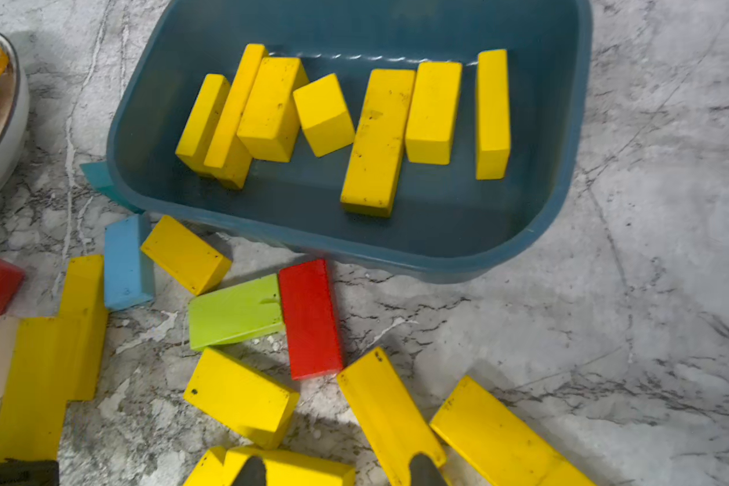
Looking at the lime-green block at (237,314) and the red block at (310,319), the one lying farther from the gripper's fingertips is the lime-green block.
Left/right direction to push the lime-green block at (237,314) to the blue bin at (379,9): right.
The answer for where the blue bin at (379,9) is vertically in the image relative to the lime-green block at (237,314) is up.
